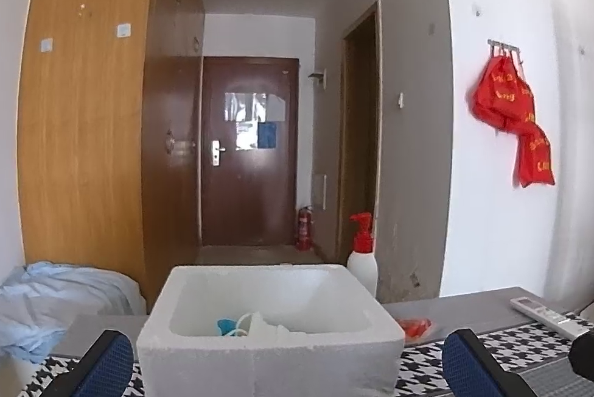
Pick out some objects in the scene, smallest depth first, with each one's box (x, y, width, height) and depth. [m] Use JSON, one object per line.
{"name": "white bottle red pump", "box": [346, 213, 33, 83], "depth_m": 0.490}
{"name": "white remote control", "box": [511, 297, 80, 44], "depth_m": 0.496}
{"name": "red plastic wrapper", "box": [396, 318, 36, 24], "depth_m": 0.534}
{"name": "red drawstring bag", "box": [471, 54, 83, 133], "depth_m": 1.300}
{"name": "brown door", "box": [336, 7, 44, 256], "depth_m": 2.781}
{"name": "brown door", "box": [200, 57, 99, 189], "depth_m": 3.882}
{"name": "red fire extinguisher", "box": [295, 206, 17, 45], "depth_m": 3.925}

